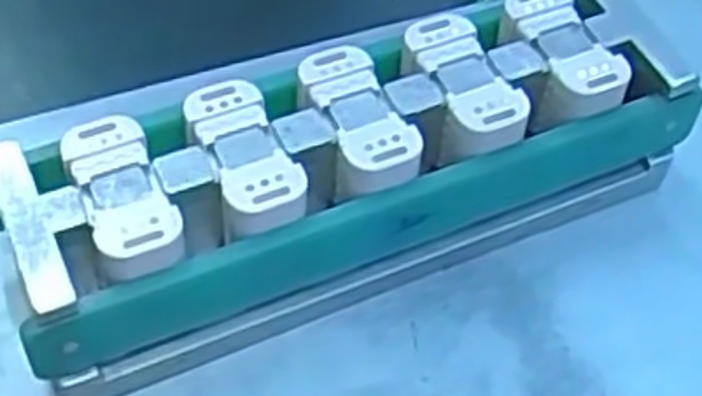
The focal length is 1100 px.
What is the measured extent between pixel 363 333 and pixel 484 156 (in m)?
0.059

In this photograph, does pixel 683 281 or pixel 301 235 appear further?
pixel 683 281

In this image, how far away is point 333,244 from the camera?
28.7cm

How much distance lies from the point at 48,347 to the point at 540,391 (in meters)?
0.129

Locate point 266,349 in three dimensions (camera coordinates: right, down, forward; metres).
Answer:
(-0.023, 0.041, 0.301)

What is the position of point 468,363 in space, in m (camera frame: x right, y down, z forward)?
(0.032, 0.045, 0.300)

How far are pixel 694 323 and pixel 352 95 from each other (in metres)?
0.117

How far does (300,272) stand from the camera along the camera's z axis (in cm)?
29.2

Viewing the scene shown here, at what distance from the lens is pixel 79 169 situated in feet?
0.909

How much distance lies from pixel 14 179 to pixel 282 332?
8.2 cm

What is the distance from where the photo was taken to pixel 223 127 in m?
0.288

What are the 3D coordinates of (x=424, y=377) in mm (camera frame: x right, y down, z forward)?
(20, 48, 297)

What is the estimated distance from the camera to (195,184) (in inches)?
10.92

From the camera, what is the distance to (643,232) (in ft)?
1.086

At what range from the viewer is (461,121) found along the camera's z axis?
29.6cm

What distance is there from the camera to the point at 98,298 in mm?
262

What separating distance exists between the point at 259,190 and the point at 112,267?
0.133 ft

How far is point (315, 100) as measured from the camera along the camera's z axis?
0.972 ft

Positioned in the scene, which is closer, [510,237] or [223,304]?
[223,304]

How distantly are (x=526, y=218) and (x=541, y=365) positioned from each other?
44 millimetres
